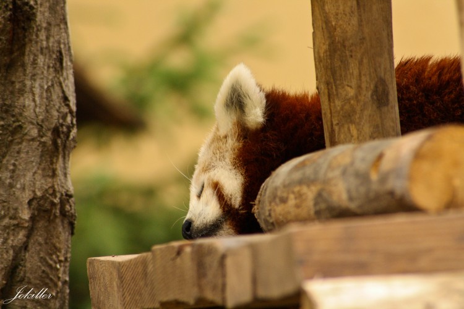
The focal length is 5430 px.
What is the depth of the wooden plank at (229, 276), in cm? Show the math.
Edges: (228, 237), (228, 308)
Real size ≈ 5.8 cm
Size in pixels = 308 − 237 = 71 px
Distance = focal length × real size ÷ size in pixels = 5430 × 5.8 ÷ 71 = 443.6 cm
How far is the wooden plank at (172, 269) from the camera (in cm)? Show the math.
Edges: (174, 242), (174, 301)
Real size ≈ 5.0 cm
Size in pixels = 301 − 242 = 59 px
Distance = focal length × real size ÷ size in pixels = 5430 × 5.0 ÷ 59 = 460.2 cm
